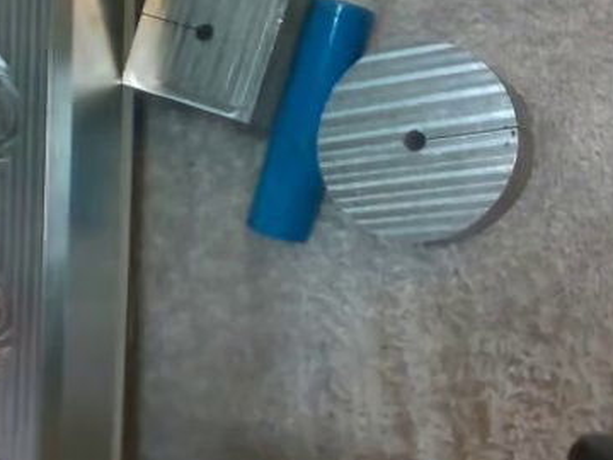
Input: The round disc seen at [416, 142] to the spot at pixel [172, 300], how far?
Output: 94 millimeters.
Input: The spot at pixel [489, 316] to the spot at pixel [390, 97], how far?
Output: 64 millimeters.
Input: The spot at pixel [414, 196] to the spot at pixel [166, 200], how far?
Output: 86 millimeters.
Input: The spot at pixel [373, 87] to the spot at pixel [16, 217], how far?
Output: 95 millimeters.
